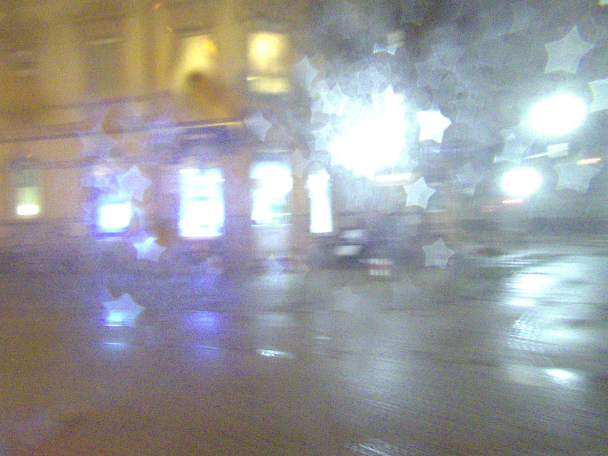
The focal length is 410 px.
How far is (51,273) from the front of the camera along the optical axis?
13493 mm

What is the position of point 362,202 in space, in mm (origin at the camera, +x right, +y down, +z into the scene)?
(2471, -1088, 17535)

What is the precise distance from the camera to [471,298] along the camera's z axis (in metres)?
9.09

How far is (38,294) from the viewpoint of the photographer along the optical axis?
9.76m

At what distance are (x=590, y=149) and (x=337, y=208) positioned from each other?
51.1 m

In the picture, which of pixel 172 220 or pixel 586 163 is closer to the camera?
pixel 172 220

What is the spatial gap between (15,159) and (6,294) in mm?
6541

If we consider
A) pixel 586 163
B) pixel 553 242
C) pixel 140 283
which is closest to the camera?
pixel 140 283

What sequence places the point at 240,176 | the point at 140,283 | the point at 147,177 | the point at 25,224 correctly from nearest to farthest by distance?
the point at 140,283 → the point at 240,176 → the point at 147,177 → the point at 25,224

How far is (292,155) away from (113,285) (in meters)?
6.28

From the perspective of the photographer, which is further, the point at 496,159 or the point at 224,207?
the point at 496,159

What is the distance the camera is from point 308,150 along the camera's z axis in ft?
43.3

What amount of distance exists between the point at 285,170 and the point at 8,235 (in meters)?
10.1

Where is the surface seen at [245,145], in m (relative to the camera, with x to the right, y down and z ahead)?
(-1.76, -2.40, 12.16)

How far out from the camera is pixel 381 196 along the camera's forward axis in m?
18.3

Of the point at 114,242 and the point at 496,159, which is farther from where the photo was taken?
the point at 496,159

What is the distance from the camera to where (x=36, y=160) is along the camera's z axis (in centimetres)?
1386

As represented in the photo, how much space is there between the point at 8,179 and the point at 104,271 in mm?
5106

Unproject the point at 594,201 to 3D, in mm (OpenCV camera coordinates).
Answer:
(35993, -3226, 51432)

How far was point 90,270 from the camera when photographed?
1334 cm

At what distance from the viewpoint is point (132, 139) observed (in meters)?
13.1

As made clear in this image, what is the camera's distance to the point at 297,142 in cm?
1278

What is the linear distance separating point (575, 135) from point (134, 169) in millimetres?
61969
